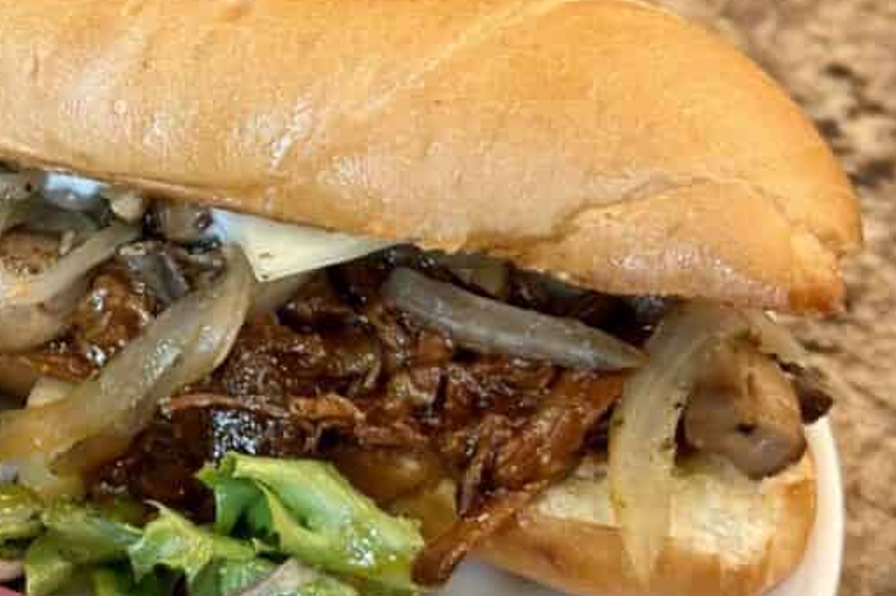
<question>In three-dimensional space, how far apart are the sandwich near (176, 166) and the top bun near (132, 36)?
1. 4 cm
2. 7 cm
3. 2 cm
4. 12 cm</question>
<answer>3.</answer>
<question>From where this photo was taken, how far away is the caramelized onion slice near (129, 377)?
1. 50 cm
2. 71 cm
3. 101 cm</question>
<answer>1.</answer>
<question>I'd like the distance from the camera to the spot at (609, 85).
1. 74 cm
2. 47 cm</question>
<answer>2.</answer>
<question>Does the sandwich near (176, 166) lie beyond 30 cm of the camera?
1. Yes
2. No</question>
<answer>1.</answer>
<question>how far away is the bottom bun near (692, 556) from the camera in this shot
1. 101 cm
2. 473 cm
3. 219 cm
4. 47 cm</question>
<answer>4.</answer>
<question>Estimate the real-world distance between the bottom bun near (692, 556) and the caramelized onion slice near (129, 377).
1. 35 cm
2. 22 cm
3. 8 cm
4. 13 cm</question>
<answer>3.</answer>
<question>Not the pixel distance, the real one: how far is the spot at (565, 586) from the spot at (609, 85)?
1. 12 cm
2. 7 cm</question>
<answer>2.</answer>
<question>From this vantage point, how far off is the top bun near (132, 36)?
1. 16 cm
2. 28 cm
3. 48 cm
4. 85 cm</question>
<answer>3.</answer>
